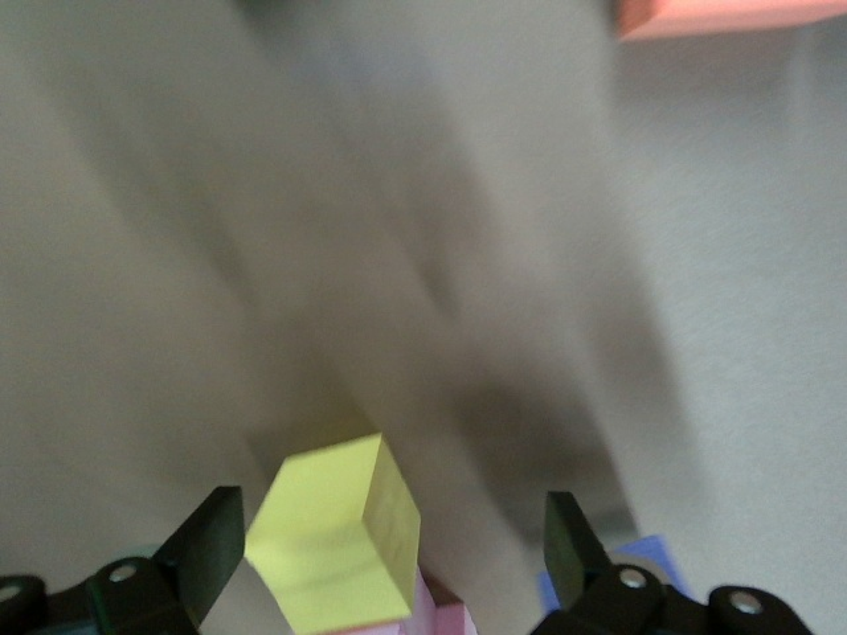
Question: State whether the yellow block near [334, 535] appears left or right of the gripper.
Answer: Left.

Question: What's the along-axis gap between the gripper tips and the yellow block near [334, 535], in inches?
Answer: 2.0 in.

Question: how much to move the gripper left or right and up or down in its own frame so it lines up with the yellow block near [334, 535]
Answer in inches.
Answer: Left: 1.2 in, down: 1.3 in.

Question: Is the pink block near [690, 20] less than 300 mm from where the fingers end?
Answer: Yes.

